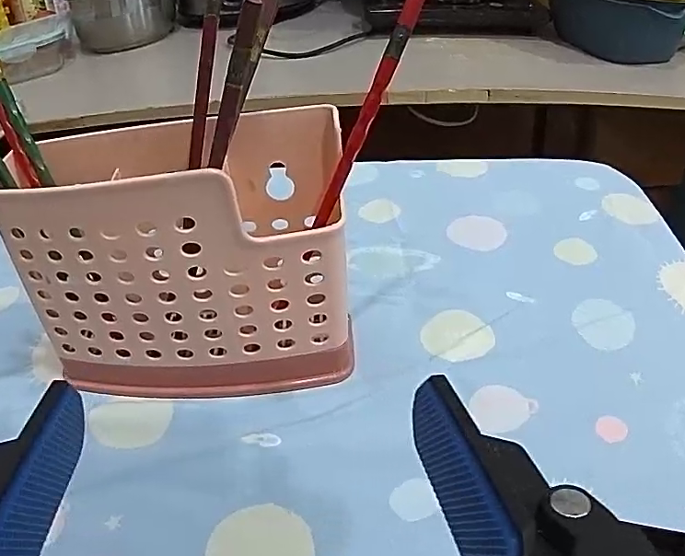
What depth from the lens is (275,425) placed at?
1.004 ft

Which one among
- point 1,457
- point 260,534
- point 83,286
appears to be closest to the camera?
point 1,457

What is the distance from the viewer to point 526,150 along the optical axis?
764 millimetres

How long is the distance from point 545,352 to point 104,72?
2.292 ft

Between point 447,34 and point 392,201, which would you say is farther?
point 447,34

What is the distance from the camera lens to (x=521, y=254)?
16.32 inches

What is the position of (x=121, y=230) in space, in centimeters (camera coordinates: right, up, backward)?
(-10.3, 2.2, -25.4)

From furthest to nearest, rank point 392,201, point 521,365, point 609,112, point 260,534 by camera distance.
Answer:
point 609,112 > point 392,201 > point 521,365 > point 260,534

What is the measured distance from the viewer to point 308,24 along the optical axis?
2.734ft

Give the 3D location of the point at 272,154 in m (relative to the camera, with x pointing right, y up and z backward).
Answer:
(-0.037, 0.067, -0.302)

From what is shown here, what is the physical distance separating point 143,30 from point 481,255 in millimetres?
680

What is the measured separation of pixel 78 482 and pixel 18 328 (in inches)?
6.21

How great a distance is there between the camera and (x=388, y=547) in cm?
24.9

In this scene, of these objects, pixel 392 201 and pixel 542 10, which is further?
pixel 542 10

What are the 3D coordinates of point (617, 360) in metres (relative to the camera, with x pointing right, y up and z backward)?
(0.173, -0.052, -0.326)

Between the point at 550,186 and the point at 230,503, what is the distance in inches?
15.02

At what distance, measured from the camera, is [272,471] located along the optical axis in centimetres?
28.4

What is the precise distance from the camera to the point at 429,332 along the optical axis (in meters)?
0.357

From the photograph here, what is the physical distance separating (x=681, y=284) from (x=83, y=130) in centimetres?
66.9

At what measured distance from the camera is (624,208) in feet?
1.500

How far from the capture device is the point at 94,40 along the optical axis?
2.605 ft

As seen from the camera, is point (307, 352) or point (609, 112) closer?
point (307, 352)

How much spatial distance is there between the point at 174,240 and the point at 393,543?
178 millimetres
